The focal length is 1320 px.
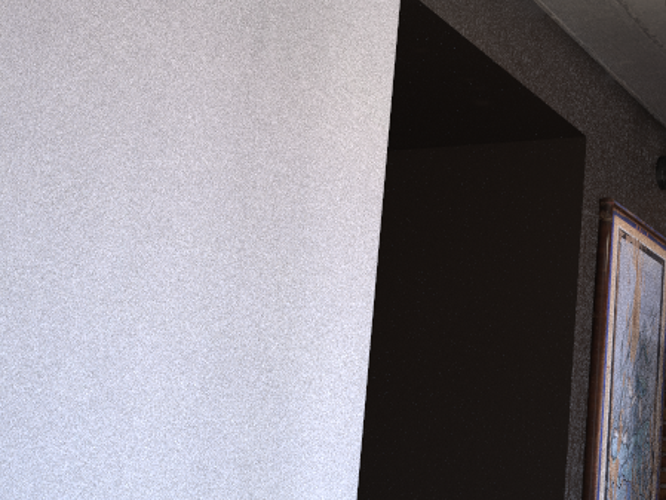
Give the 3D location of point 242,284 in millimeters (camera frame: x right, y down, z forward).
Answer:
(-209, 79, 3017)

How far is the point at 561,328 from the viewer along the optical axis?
488 centimetres

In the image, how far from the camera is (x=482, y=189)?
16.9 feet

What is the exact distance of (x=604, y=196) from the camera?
515cm

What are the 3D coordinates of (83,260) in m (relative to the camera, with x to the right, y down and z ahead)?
(-0.49, 0.02, 2.55)

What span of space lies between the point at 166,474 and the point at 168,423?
106mm

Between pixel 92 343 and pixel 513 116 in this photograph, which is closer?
pixel 92 343

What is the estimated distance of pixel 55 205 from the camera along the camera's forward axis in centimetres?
248

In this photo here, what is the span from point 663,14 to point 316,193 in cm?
186

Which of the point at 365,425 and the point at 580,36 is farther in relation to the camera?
the point at 365,425

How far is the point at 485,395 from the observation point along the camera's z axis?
497 centimetres

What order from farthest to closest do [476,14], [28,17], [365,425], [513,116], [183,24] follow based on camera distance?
[365,425]
[513,116]
[476,14]
[183,24]
[28,17]

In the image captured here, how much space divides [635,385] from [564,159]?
0.96m

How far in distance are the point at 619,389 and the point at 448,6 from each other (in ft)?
6.03

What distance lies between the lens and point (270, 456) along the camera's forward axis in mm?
3103

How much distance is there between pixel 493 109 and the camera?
476 centimetres

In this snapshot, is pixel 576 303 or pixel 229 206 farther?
pixel 576 303

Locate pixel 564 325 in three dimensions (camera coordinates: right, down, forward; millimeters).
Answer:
(843, 278, 4877)

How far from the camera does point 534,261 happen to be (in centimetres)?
499

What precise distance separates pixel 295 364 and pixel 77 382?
0.80 m

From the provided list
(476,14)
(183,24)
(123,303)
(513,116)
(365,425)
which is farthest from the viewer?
(365,425)

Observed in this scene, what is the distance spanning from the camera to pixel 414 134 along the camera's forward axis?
5.15m

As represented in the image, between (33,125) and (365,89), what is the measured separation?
1293mm
